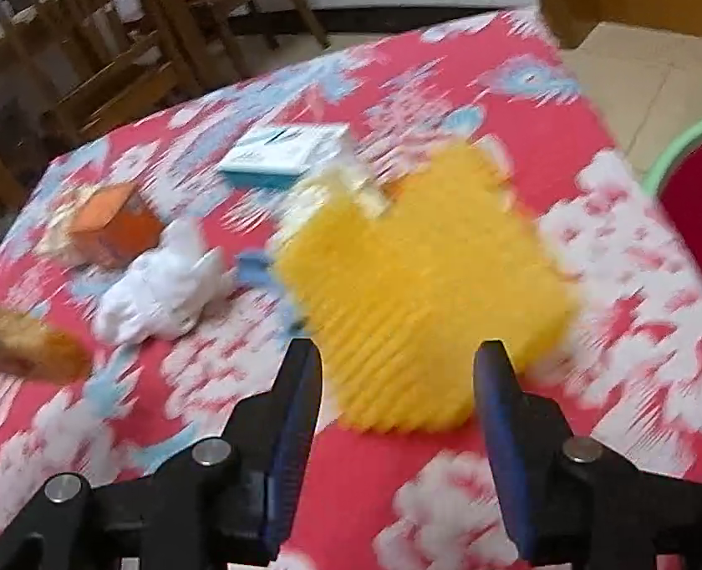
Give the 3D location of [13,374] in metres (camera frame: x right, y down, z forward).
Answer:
(-0.148, 0.043, 0.188)

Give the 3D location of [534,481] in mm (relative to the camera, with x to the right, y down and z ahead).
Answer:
(28, 32, 75)

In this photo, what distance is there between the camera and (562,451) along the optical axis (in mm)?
76

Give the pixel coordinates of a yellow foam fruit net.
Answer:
[422,297]

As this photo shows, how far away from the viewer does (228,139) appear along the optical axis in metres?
0.420

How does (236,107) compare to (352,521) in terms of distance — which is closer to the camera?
(352,521)

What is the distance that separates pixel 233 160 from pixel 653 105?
1.152 m

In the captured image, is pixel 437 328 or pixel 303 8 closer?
pixel 437 328

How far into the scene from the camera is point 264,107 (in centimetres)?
44.0

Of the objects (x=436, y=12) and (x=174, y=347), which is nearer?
(x=174, y=347)

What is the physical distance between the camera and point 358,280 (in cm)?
20.1

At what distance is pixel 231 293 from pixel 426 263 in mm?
139

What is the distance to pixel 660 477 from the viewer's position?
72 millimetres

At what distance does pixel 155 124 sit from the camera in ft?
1.670

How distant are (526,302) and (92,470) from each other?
0.233 m

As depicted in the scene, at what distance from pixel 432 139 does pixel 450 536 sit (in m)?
0.242

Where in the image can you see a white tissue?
[163, 292]

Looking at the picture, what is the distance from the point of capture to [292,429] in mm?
96

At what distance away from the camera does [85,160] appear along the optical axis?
0.523 metres
